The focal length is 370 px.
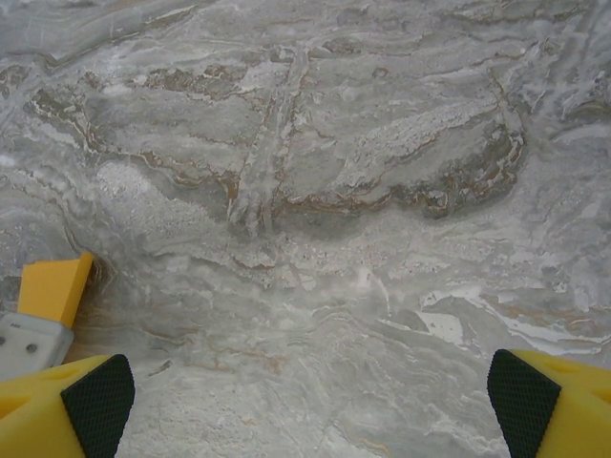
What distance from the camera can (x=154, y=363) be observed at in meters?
0.325

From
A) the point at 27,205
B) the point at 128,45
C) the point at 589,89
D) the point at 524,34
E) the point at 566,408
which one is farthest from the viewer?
the point at 128,45

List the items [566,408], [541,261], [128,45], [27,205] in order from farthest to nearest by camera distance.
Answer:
[128,45] → [27,205] → [541,261] → [566,408]

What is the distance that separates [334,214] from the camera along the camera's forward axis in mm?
324

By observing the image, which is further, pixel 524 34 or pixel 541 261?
pixel 524 34

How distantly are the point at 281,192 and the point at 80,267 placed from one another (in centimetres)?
19.6

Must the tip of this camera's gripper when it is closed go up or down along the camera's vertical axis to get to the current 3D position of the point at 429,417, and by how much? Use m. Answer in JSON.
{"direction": "down", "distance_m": 0.100}

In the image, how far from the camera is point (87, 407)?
0.252 feet

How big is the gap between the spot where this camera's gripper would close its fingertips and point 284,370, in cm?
22.0

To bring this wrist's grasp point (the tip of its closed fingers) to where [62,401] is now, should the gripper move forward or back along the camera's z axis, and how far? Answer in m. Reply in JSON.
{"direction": "back", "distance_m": 0.024}

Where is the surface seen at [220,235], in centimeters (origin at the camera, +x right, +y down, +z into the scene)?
(-8.0, 0.5, 34.4)

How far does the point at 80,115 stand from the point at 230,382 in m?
0.346

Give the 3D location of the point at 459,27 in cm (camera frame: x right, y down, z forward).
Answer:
(14.4, -19.0, 34.7)

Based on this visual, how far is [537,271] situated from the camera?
0.276 metres

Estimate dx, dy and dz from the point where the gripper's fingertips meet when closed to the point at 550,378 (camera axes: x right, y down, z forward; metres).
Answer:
(0.047, -0.006, -0.021)

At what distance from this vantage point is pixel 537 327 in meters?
0.267

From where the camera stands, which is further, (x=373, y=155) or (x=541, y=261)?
(x=373, y=155)

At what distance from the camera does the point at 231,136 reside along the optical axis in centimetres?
37.1

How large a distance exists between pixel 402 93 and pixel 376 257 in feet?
0.511

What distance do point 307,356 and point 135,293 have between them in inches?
6.86

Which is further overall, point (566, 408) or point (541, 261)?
point (541, 261)

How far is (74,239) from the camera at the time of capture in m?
0.380

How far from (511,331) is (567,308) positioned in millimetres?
43

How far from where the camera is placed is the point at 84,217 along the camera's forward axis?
38.5 centimetres

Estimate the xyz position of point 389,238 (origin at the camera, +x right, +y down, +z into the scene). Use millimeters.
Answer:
(69, 7, 308)

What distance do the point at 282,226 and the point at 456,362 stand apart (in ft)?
0.579

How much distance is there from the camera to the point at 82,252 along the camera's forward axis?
374 millimetres
